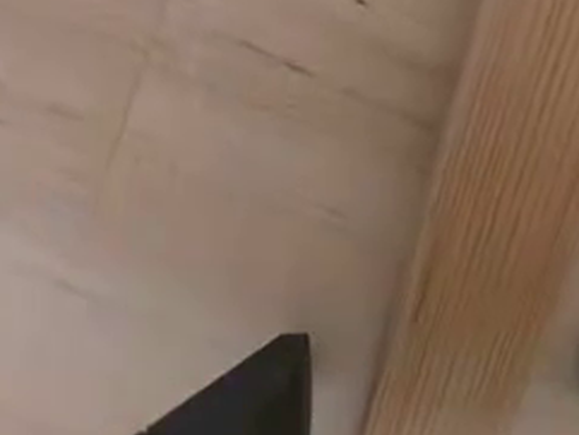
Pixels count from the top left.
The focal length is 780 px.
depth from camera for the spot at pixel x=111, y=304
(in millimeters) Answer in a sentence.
The camera is 106 mm from the spot at pixel x=111, y=304.
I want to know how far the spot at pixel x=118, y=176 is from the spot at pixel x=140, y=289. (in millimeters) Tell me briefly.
Roughly 15 mm in a straight line.
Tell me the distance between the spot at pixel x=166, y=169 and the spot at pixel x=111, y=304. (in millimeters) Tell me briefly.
Around 20 mm.
